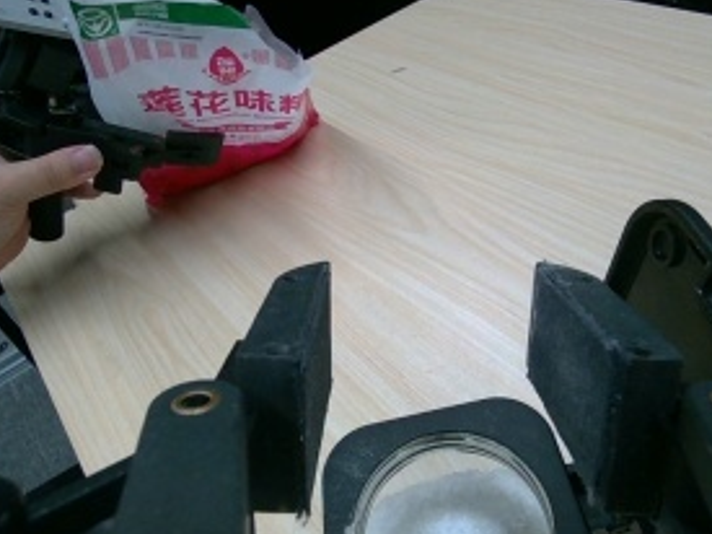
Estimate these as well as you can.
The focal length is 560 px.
The pink-and-white printed plastic bag at x=198, y=89 — depth? Answer in mm.
Answer: 369
Point x=104, y=281 — depth? Answer in mm.
Answer: 410
Point x=449, y=462 — depth? Answer in mm.
Answer: 177
